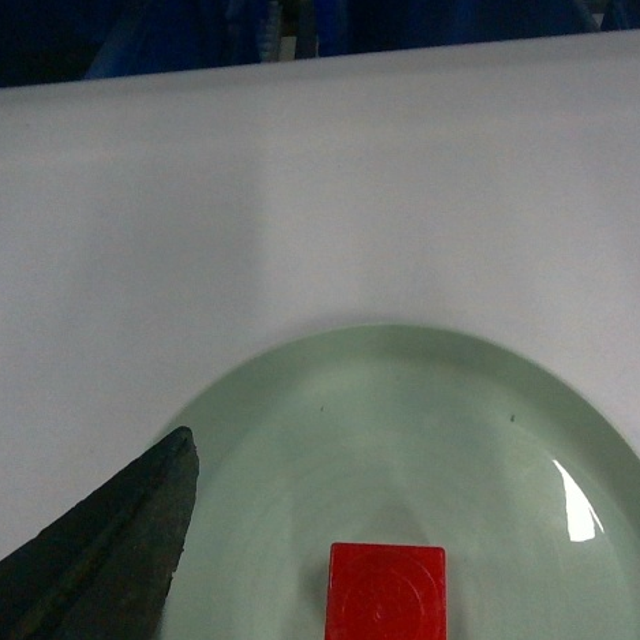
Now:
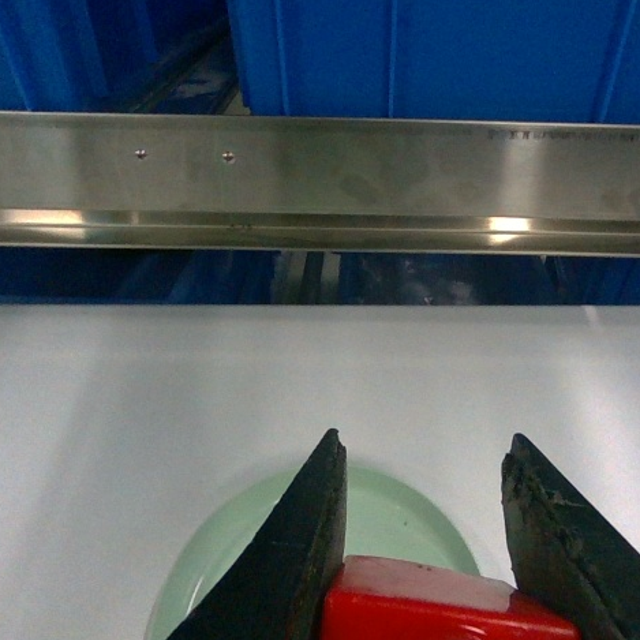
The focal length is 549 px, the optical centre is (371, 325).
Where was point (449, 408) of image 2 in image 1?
[528, 196]
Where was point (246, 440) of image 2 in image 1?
[207, 271]
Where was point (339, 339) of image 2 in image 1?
[341, 106]
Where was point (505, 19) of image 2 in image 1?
out of view
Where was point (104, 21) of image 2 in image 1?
out of view
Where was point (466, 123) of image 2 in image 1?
out of view
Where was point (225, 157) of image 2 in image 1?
out of view
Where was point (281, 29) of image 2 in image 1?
out of view
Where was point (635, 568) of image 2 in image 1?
on the gripper
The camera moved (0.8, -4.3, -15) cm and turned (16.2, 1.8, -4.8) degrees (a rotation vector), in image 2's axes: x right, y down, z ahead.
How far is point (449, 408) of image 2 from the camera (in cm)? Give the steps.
In image 1: (528, 196)
Lens distortion: small
Corrected for the turn = (528, 196) rotated by (-16.2, -1.8, 4.8) degrees = (510, 366)
Parallax in x = 510 - 449 = 61 px
Pixels from centre = 510 - 371 = 139 px
Depth = (focal length · move right - pixels from centre · move ahead) / parallax = (549 · 0.8 - 139 · (-15)) / 61 = (439.2 - (-2085)) / 61 = 2524.2 / 61 = 41.4 cm
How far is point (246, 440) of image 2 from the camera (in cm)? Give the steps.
In image 1: (207, 271)
Lens distortion: small
Corrected for the turn = (207, 271) rotated by (-16.2, -1.8, 4.8) degrees = (185, 413)
Parallax in x = 185 - 246 = -61 px
Pixels from centre = 185 - 371 = -186 px
Depth = (focal length · move right - pixels from centre · move ahead) / parallax = (549 · 0.8 - (-186) · (-15)) / (-61) = (439.2 - 2790) / (-61) = -2350.8 / (-61) = 38.5 cm
